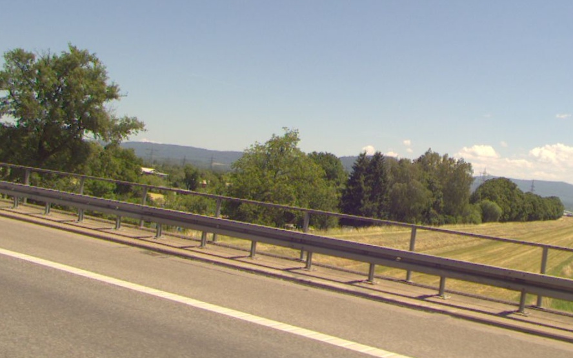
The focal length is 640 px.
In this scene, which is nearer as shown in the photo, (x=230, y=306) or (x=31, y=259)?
(x=230, y=306)

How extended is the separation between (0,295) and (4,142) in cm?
5711

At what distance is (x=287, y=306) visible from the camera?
852 centimetres

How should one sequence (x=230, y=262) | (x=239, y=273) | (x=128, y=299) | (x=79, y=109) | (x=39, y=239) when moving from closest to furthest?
1. (x=128, y=299)
2. (x=239, y=273)
3. (x=230, y=262)
4. (x=39, y=239)
5. (x=79, y=109)

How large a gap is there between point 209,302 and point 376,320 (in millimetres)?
2165

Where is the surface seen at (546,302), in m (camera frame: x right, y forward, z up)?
(4.20, 9.79, -1.92)

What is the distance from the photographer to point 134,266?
10.7 meters

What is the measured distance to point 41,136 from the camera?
62.1 metres

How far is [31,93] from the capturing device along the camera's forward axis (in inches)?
2585

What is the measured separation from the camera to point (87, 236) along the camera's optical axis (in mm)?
14019

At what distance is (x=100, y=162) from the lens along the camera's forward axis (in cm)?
6231

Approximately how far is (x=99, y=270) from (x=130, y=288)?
140cm

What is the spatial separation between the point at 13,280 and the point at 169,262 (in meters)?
3.47

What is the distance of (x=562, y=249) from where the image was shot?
9.70 meters

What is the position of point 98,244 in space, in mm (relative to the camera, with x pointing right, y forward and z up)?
(-3689, 13191, -1267)

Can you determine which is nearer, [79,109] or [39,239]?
[39,239]

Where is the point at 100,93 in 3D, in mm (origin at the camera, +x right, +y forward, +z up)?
(-16110, 58987, 7226)

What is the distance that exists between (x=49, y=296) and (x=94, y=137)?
61.9 metres

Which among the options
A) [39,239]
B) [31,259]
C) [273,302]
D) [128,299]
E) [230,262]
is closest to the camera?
[128,299]

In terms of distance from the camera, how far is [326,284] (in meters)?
10.4

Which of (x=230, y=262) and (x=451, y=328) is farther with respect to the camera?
(x=230, y=262)

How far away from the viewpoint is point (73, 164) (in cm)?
6162

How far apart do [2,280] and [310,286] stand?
4435 millimetres
